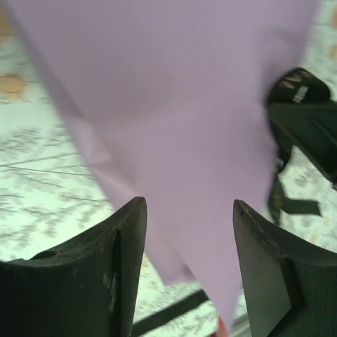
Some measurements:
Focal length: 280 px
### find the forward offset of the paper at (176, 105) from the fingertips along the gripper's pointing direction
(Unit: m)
0.114 meters

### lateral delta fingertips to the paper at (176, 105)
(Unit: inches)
0.5 inches left

